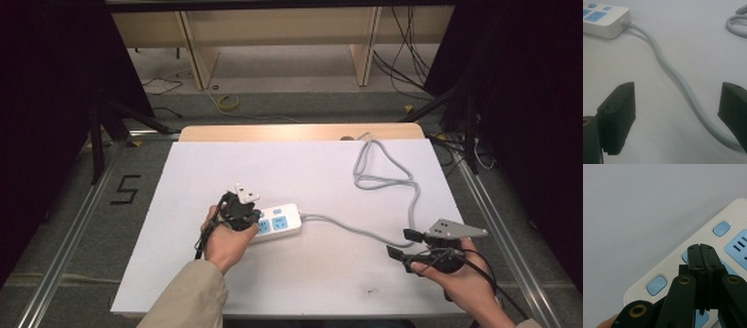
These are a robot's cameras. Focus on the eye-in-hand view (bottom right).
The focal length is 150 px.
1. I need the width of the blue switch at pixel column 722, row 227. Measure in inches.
0.5 in.
